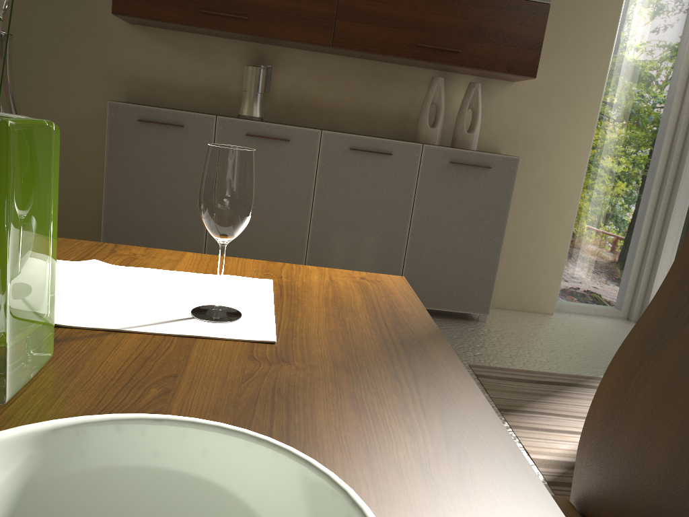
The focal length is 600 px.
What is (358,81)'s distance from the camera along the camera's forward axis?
3.60m

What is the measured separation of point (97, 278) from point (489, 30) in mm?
2925

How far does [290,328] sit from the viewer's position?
0.83 m

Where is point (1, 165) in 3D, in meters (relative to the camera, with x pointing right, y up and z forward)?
(-0.28, 0.08, 0.48)

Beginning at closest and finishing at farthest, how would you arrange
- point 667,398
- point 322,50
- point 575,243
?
point 667,398 < point 322,50 < point 575,243

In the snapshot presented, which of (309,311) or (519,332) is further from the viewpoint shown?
(519,332)

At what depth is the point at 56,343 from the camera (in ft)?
2.21

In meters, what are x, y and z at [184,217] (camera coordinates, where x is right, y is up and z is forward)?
(-0.90, 0.23, 3.37)

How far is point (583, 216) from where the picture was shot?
13.2 feet

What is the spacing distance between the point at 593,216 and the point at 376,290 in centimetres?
340

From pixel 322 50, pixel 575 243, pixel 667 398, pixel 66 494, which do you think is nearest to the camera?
pixel 66 494

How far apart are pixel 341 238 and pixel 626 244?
2063mm

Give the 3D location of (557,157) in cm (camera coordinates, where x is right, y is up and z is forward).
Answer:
(136, 65, 381)

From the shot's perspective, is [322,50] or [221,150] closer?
[221,150]

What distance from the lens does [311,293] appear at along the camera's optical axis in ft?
3.30

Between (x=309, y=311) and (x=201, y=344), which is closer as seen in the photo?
(x=201, y=344)

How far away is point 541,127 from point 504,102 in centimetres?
29

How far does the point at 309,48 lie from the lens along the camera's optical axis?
134 inches

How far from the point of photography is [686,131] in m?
3.89

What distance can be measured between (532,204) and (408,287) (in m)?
2.98

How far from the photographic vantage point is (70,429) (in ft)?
1.04

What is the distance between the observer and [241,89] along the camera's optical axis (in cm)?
356

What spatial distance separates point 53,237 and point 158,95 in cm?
319
